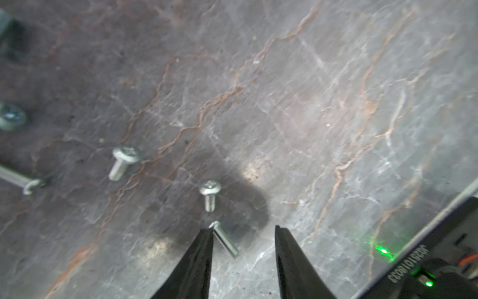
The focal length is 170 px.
how far sideways is the long silver screw near x=224, y=239 from the tool tip
Measure in metres. A rough figure will do. Positive means right.

-0.01

How far does the camera sit from the long silver screw near x=224, y=239 in metres? A rough figure will do.

0.10

